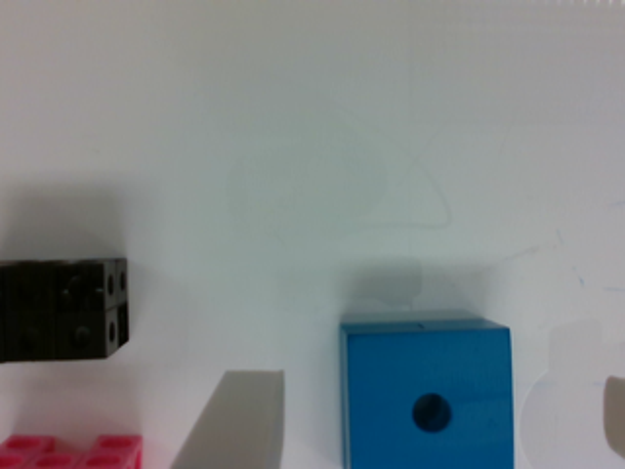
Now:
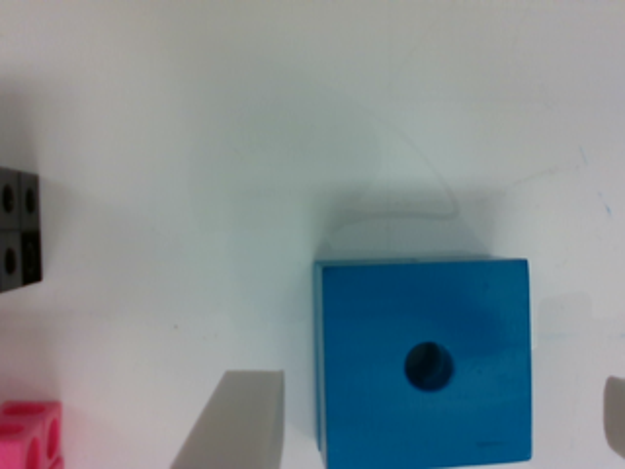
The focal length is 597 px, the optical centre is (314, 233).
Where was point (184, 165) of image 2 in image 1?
[238, 249]
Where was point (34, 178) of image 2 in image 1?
[124, 262]
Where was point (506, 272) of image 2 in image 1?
[492, 338]
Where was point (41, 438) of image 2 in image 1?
[132, 466]
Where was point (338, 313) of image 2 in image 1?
[359, 370]
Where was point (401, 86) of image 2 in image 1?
[409, 184]
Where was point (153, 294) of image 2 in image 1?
[213, 350]
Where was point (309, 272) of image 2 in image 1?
[336, 333]
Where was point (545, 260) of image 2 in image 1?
[529, 322]
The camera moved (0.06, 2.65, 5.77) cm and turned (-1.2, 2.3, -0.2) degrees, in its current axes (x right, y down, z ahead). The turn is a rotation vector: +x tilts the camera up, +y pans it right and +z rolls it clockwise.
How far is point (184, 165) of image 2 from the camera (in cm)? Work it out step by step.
Same point in image 1: (238, 249)
Lens distortion: small
Without the rotation = (238, 249) rotated by (1.2, -2.3, 0.2) degrees = (214, 236)
Shift in y = 236 - 165 = 71 px
Pixels from centre = 236 - 233 = 3 px
Depth = (focal length × move down - pixels from centre × move ahead) / shift = (597 × 2.65 - 3 × 5.77) / 71 = (1582.05 - 17.31) / 71 = 1564.74 / 71 = 22.0 cm
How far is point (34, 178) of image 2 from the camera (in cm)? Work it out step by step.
Same point in image 1: (124, 262)
Lens distortion: small
Without the rotation = (124, 262) rotated by (1.2, -2.3, 0.2) degrees = (97, 249)
Shift in y = 249 - 178 = 71 px
Pixels from centre = 249 - 233 = 16 px
Depth = (focal length × move down - pixels from centre × move ahead) / shift = (597 × 2.65 - 16 × 5.77) / 71 = (1582.05 - 92.32) / 71 = 1489.73 / 71 = 21.0 cm
